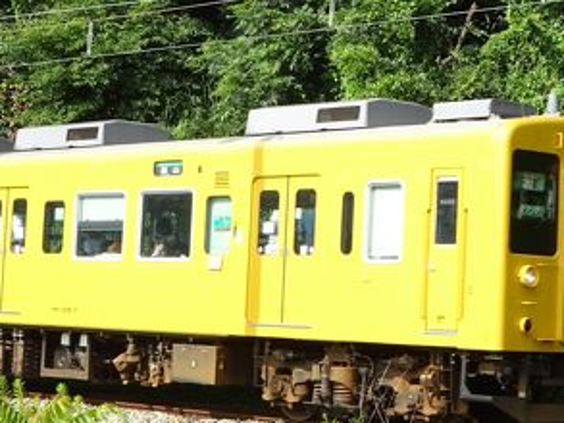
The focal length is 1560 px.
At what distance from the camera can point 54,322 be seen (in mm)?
17637

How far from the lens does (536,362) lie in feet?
45.2

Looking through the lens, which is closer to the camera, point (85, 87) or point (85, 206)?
point (85, 206)

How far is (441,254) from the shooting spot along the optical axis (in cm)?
1358

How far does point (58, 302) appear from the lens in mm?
17574

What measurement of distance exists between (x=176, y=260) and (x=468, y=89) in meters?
6.09

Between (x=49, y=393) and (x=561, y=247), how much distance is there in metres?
7.78

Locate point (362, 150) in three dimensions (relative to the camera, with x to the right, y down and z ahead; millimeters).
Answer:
(742, -556, 14287)

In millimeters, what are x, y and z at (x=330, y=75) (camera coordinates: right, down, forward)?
(713, -2011, 23035)

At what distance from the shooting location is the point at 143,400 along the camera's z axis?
18.6 meters

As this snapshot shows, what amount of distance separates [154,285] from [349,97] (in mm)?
5585

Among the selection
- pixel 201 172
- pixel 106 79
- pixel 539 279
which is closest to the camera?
pixel 539 279

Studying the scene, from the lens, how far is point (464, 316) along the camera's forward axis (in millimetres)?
13372

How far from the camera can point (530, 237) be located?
13.4m

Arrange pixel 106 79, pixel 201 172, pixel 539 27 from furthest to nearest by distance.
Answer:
pixel 106 79 > pixel 539 27 > pixel 201 172

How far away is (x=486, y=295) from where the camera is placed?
43.3 feet

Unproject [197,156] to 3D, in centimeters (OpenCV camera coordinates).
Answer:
(-86, -56, 1593)

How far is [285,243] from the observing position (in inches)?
591

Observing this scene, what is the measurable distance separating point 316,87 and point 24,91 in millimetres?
7172

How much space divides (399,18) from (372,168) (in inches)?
304

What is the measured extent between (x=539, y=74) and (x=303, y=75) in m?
4.52

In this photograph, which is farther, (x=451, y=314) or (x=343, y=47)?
(x=343, y=47)

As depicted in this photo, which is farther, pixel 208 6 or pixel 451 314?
pixel 208 6
